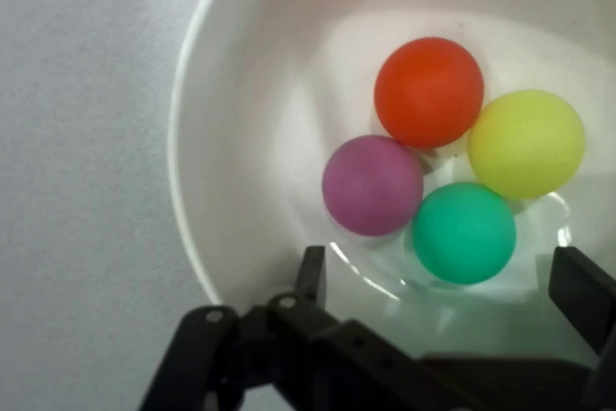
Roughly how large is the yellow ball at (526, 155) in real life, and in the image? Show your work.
True size ≈ 3.8 cm
Edge pixels: (526, 90), (526, 198)
Size in the image = 198 - 90 = 108 px
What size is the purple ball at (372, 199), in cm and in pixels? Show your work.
True size ≈ 3.8 cm
Edge pixels: (372, 135), (372, 236)
Size in the image = 236 - 135 = 101 px
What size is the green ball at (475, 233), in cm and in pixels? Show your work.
True size ≈ 3.7 cm
Edge pixels: (412, 233), (515, 233)
Size in the image = 515 - 412 = 103 px
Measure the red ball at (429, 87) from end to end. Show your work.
True size ≈ 3.8 cm
Edge pixels: (429, 37), (429, 148)
Size in the image = 148 - 37 = 111 px
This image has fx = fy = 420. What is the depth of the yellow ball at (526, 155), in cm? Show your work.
Distance = focal length · true size / size in the image = 420 · 3.8 / 108 = 14.8 cm
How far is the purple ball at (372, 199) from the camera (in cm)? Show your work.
Distance = focal length · true size / size in the image = 420 · 3.8 / 101 = 15.8 cm
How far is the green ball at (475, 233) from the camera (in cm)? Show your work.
Distance = focal length · true size / size in the image = 420 · 3.7 / 103 = 15.1 cm
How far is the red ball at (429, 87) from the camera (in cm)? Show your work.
Distance = focal length · true size / size in the image = 420 · 3.8 / 111 = 14.4 cm
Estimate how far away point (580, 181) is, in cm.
17.0
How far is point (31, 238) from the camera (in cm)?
22.7
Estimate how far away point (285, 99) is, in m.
0.17
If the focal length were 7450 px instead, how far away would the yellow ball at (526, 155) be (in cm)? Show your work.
Distance = focal length · true size / size in the image = 7450 · 3.8 / 108 = 262.1 cm
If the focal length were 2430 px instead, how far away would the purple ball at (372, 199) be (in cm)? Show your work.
Distance = focal length · true size / size in the image = 2430 · 3.8 / 101 = 91.4 cm
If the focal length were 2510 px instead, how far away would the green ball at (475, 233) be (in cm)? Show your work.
Distance = focal length · true size / size in the image = 2510 · 3.7 / 103 = 90.2 cm
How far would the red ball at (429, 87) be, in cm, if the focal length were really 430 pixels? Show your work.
Distance = focal length · true size / size in the image = 430 · 3.8 / 111 = 14.7 cm
